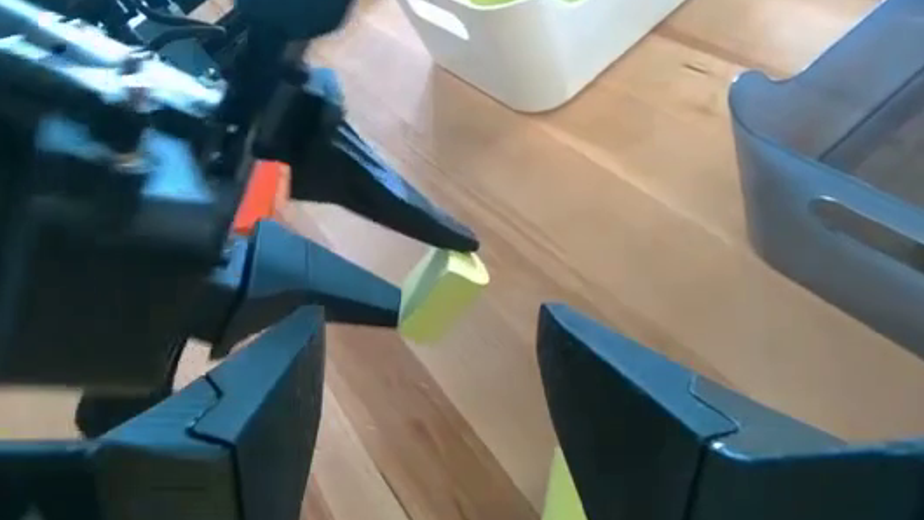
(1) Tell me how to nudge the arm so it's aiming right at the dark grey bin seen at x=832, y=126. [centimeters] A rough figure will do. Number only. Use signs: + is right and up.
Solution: (18, 1)
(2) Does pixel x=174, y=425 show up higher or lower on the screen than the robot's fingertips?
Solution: lower
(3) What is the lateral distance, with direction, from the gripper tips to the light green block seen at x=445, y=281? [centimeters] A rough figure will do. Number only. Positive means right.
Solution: 1
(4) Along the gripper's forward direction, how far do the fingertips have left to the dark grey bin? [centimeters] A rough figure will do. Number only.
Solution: 14
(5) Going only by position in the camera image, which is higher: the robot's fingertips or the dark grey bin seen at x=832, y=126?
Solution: the dark grey bin seen at x=832, y=126
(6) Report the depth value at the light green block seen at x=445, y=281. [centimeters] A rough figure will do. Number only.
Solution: 19
